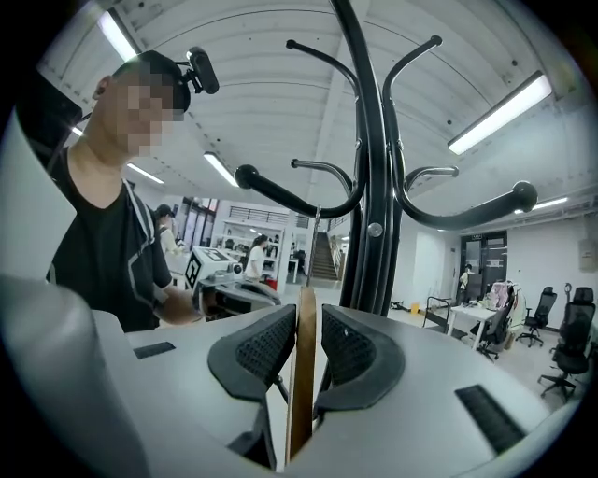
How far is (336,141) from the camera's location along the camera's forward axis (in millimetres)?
1721

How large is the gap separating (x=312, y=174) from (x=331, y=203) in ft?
6.075

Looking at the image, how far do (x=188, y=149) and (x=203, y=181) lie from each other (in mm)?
1736

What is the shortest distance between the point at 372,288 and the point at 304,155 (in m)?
2.549

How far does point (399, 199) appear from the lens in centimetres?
13.1

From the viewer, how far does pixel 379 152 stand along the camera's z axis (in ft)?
0.426

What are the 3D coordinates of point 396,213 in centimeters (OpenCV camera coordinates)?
(9.8, -2.7, 13.7)

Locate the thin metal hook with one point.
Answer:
(314, 243)

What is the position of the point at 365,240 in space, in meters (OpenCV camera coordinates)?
(0.059, 0.002, 0.132)

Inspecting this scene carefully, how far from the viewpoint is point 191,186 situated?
3.904 metres

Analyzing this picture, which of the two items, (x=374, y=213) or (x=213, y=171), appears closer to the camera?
(x=374, y=213)

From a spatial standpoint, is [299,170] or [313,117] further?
[299,170]

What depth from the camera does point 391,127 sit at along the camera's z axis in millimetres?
132

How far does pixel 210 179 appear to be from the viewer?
3457 millimetres

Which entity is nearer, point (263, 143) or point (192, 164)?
point (263, 143)

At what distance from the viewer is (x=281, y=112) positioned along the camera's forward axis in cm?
136.9

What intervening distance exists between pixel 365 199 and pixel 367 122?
0.104 metres

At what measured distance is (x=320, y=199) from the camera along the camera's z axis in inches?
155.96
